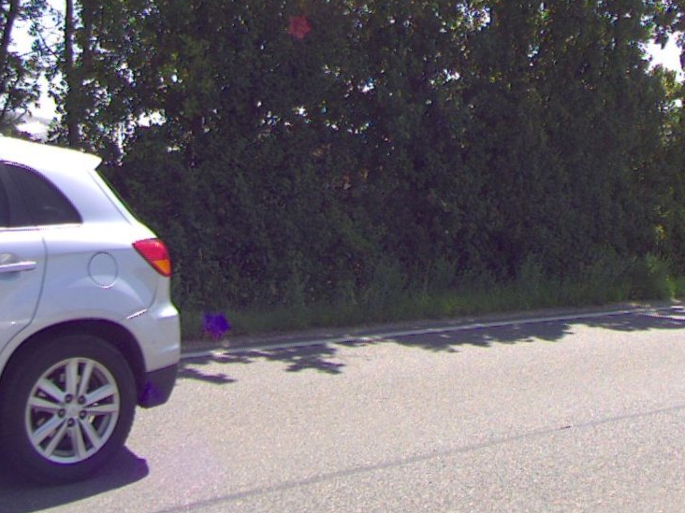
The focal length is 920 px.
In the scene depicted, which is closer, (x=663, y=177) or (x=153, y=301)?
(x=153, y=301)

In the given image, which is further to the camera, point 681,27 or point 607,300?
point 681,27

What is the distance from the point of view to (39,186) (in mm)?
5153

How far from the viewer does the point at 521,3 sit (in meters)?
13.8

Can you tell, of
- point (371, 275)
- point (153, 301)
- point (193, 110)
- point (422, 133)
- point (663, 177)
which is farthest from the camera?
point (663, 177)

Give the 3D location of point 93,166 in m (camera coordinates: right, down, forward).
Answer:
(-1.21, -0.41, 4.36)

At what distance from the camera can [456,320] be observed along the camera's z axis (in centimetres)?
934

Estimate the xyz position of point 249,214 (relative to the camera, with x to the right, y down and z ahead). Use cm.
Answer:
(-109, -46, 1058)

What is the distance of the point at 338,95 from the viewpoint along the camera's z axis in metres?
11.7

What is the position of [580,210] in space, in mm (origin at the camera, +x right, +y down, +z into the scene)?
(3617, -707, 14563)

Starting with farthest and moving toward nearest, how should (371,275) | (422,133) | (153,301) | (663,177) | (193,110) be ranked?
(663,177), (422,133), (193,110), (371,275), (153,301)

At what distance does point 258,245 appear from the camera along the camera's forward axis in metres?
10.6

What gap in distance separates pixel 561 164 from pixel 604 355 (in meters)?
7.20

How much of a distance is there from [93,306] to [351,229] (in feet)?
23.9

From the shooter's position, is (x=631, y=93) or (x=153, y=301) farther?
(x=631, y=93)

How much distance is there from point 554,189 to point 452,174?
2.29m

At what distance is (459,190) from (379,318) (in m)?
4.41

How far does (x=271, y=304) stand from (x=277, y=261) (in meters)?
1.40

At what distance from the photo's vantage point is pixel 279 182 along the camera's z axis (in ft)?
35.7

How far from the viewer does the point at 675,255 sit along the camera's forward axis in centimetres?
1572

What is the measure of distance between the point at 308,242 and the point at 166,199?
6.52 m

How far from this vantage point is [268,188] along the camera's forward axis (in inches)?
422

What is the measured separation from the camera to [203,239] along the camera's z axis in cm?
468
